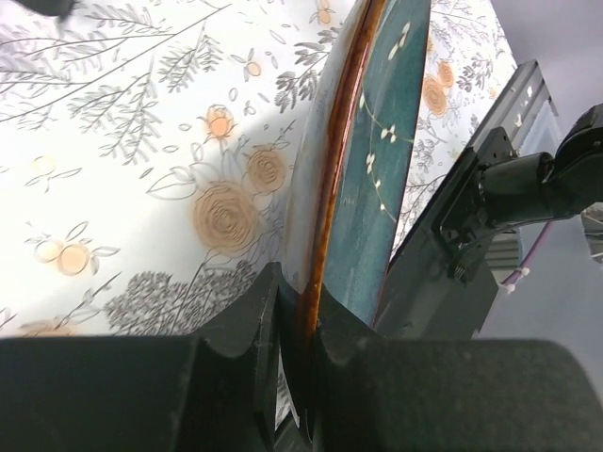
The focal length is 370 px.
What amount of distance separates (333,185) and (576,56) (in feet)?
1.984

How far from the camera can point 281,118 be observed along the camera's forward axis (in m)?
0.238

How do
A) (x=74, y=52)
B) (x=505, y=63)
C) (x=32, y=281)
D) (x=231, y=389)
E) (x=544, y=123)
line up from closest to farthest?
1. (x=231, y=389)
2. (x=32, y=281)
3. (x=74, y=52)
4. (x=505, y=63)
5. (x=544, y=123)

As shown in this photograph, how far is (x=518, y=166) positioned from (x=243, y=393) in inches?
14.46

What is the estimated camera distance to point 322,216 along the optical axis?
8.7 cm

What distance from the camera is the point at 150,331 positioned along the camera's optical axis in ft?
0.570

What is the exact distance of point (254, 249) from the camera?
0.214 metres

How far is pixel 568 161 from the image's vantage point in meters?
0.293

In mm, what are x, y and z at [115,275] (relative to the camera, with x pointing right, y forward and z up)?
(-82, 168, -21)

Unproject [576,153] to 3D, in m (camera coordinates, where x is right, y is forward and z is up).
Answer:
(0.223, 0.288, 0.060)

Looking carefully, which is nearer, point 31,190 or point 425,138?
point 31,190

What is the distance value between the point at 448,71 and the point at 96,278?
0.378 m

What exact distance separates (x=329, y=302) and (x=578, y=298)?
583 millimetres

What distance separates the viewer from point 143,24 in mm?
191

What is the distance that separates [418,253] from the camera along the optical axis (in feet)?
1.014

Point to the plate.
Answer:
(386, 160)

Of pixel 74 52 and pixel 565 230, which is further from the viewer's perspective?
pixel 565 230

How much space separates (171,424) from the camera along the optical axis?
3.3cm
